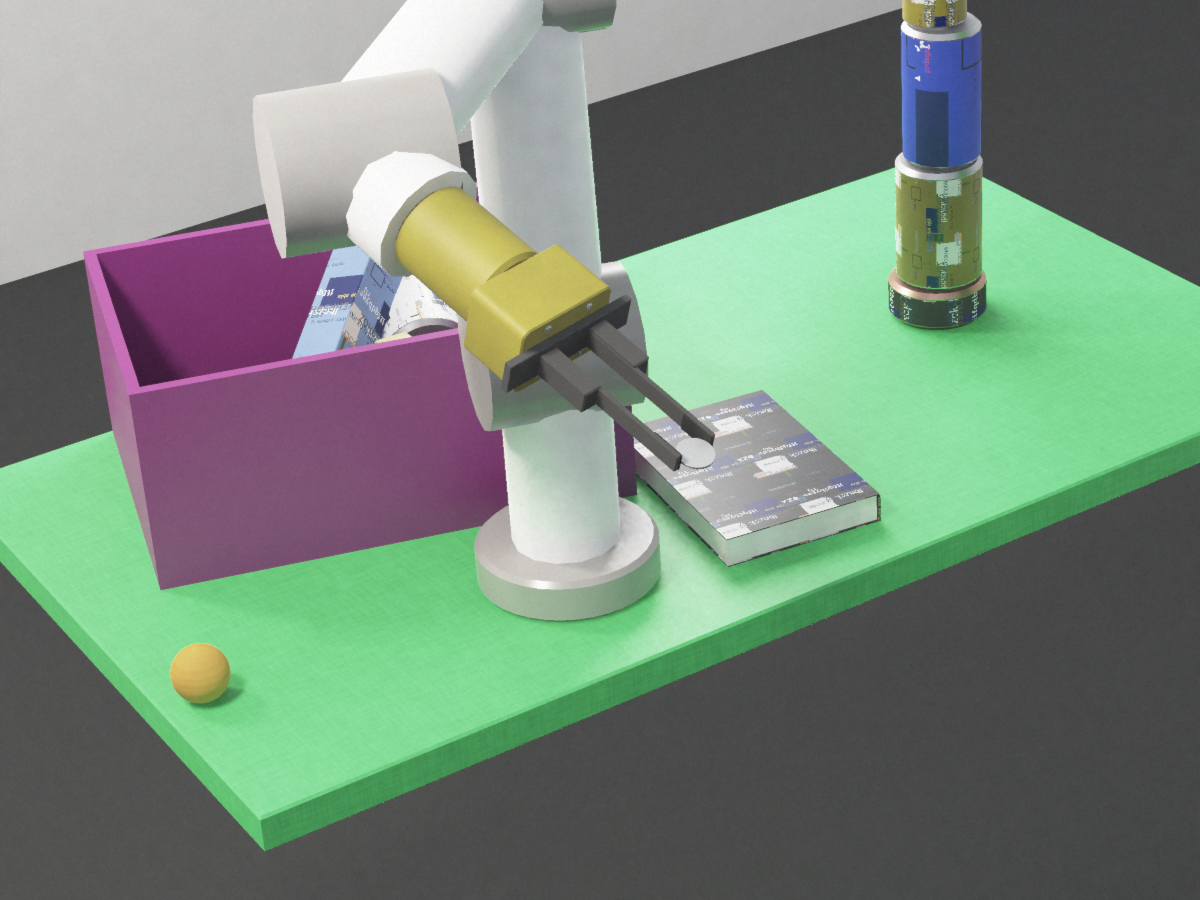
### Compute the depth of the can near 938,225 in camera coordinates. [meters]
2.47 meters

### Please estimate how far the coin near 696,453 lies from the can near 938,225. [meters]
0.78 meters

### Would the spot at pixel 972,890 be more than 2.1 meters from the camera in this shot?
Yes

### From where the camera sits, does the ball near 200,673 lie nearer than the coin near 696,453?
No

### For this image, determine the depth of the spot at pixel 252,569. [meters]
2.24 meters

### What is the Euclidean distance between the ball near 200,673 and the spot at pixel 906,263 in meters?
0.77 meters

